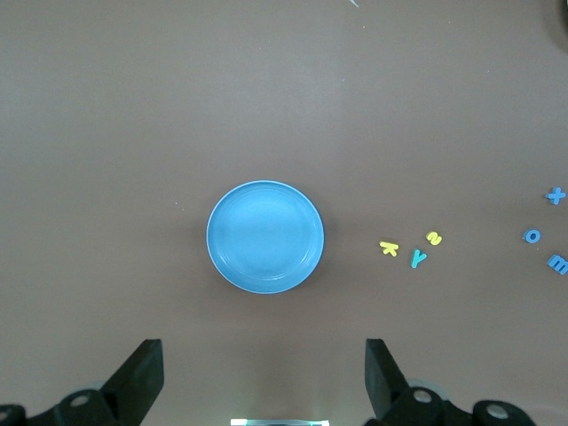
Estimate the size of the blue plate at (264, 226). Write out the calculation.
True size: about 19.7 cm
Edges: (207, 237), (323, 237)
Size in pixels = 323 - 207 = 116 px
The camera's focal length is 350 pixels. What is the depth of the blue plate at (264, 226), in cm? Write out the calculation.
Depth = focal length * true size / size in pixels = 350 * 19.7 / 116 = 59.4 cm
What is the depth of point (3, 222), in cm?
59.9
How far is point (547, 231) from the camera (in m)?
0.609
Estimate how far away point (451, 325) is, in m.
0.646
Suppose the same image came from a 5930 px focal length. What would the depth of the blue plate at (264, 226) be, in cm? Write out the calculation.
Depth = focal length * true size / size in pixels = 5930 * 19.7 / 116 = 1007.1 cm
